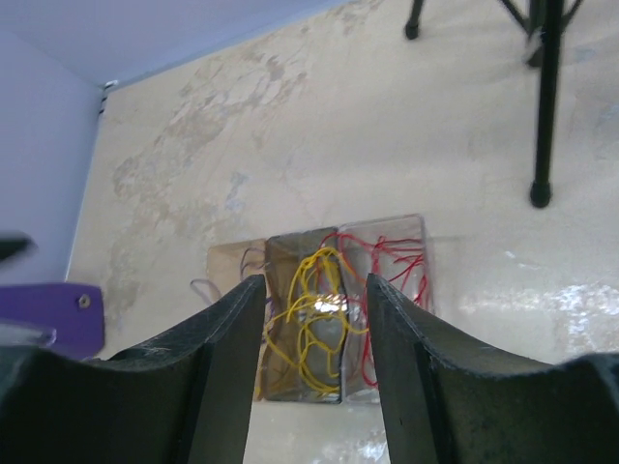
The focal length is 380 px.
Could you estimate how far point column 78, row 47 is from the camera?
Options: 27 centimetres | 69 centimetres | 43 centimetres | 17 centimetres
69 centimetres
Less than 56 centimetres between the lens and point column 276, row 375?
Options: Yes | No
Yes
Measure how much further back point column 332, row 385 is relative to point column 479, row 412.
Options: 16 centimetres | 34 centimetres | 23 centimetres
34 centimetres
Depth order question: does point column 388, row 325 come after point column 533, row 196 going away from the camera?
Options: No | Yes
No
